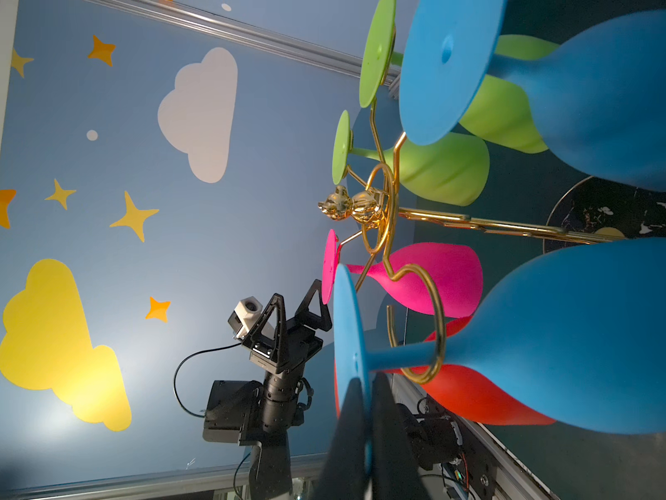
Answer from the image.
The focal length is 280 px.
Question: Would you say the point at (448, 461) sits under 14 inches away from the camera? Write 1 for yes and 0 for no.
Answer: 0

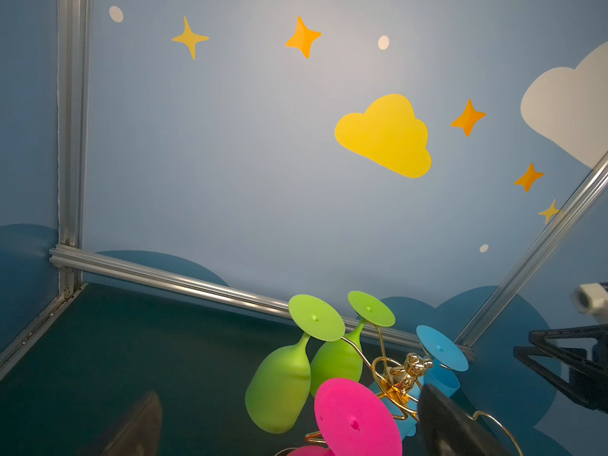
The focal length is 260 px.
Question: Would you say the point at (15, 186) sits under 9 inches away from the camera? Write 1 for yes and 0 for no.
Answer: 0

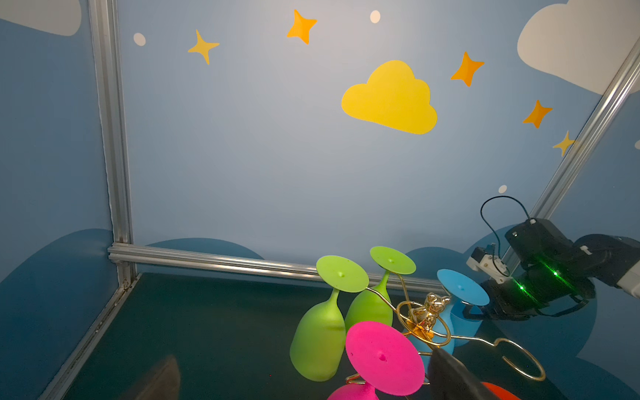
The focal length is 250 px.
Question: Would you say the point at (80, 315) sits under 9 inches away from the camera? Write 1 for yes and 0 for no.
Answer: 0

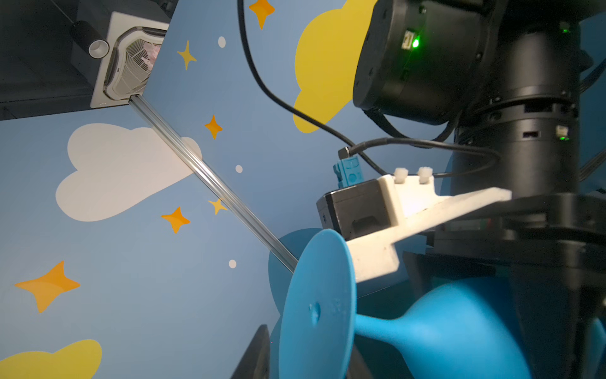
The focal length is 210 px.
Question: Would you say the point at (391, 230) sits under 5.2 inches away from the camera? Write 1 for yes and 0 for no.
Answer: 1

